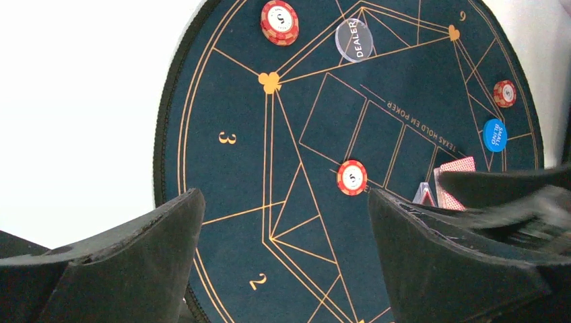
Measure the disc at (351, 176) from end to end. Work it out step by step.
Physical size ~ 4.0 cm
Edges: (351, 159), (351, 195)
Apparent size = 195 - 159 = 36 px
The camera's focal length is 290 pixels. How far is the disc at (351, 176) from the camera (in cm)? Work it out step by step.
Depth = focal length * physical size / apparent size = 290 * 4.0 / 36 = 32.2 cm
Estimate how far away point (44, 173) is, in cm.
22.1
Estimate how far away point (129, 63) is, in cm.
24.7
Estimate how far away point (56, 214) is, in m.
0.224
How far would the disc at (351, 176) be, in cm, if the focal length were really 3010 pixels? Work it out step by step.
Depth = focal length * physical size / apparent size = 3010 * 4.0 / 36 = 334.4 cm
